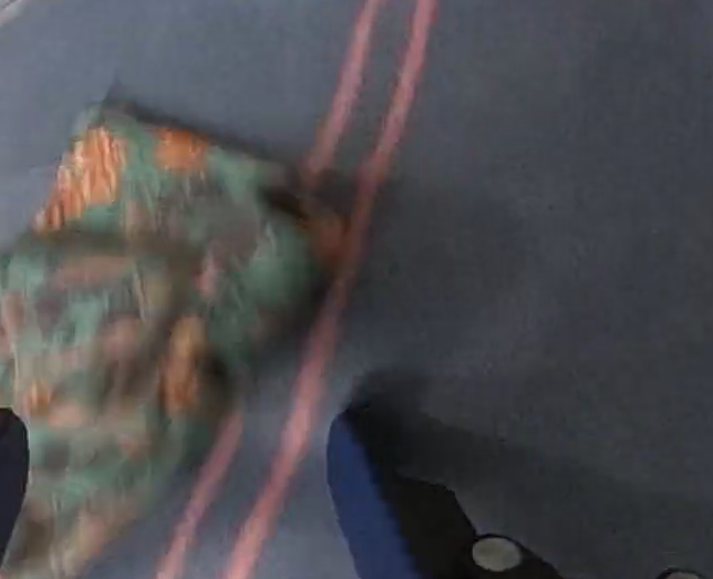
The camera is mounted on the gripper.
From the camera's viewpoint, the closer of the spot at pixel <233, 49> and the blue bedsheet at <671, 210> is the blue bedsheet at <671, 210>.
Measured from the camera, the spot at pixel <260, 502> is thirteen centimetres away.
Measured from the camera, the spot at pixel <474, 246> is thirteen centimetres away.
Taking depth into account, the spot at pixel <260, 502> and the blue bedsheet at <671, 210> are ten centimetres apart.
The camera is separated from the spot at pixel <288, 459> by thirteen centimetres.
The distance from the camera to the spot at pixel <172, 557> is thirteen centimetres.
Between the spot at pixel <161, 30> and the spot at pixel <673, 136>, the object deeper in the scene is the spot at pixel <161, 30>.
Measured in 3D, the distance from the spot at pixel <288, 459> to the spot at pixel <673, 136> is ten centimetres.
